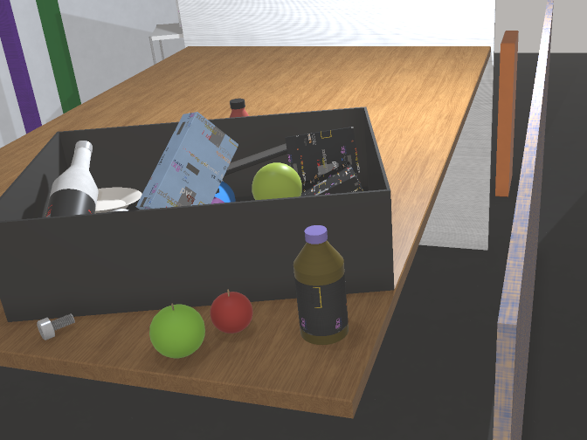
[INFO] point <364, 318>-to-phone at <257, 159> depth gap: 28 centimetres
[INFO] the bolt at <52, 326> depth estimate: 109 centimetres
[INFO] closest between the box at <321, 152> and the bottle at <321, 290>: The bottle
[INFO] greater camera distance (point <189, 58>, point <117, 358>): Point <189, 58>
[INFO] depth order point <156, 337> vs point <210, 404> - farther: Point <210, 404>
[INFO] straight-line distance point <117, 358> to the bolt at <52, 326>: 13 centimetres
